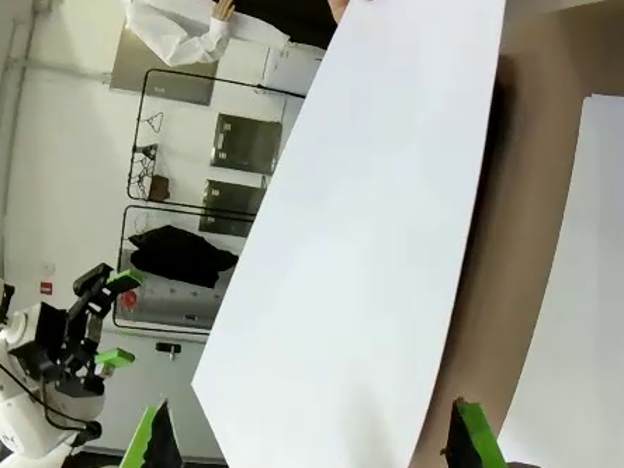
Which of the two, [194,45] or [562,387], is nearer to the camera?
[562,387]

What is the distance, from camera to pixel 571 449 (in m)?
0.280

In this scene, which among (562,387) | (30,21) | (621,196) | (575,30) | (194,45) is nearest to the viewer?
(621,196)

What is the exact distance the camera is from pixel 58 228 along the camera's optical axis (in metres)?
4.004

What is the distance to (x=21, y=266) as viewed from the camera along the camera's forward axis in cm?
400.3

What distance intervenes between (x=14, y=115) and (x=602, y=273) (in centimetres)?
445.1

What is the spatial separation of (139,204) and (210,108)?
993 mm

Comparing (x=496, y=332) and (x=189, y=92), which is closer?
(x=496, y=332)

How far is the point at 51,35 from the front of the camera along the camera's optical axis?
143.09 inches

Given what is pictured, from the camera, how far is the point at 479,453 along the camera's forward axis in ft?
0.341

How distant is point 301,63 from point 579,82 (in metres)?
3.786

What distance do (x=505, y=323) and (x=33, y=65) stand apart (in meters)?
4.372

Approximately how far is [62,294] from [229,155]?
1.942 metres

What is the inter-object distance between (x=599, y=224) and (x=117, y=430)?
519.2 centimetres

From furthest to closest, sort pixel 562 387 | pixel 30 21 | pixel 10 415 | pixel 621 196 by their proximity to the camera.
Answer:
pixel 30 21, pixel 10 415, pixel 562 387, pixel 621 196

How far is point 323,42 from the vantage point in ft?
6.296

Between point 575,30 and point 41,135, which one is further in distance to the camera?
point 41,135

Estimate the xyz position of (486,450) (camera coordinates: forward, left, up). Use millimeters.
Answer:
(104, -40, -49)

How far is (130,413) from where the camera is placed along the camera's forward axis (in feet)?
15.054

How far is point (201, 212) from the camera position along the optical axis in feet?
13.982

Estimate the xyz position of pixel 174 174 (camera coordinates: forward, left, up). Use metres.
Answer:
(4.142, 1.144, 0.501)

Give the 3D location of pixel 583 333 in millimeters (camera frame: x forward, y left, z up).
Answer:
(294, -177, -63)

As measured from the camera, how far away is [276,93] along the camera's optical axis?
4.174 meters
